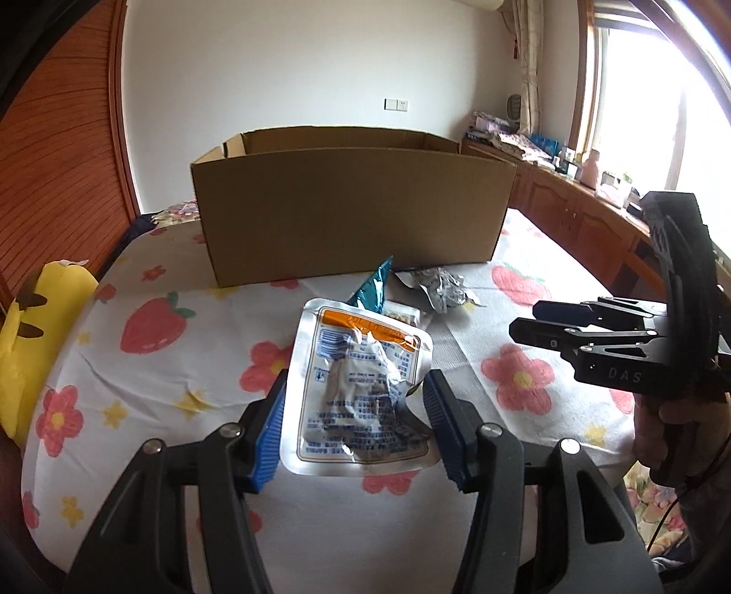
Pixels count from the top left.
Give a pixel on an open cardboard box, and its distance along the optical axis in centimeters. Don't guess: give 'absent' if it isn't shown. column 352, row 210, 22.7 cm
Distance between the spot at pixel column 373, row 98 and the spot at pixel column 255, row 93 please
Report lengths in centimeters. 79.8 cm
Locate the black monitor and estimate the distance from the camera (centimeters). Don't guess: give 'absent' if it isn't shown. absent
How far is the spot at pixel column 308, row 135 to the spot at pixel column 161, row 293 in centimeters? 30.1 cm
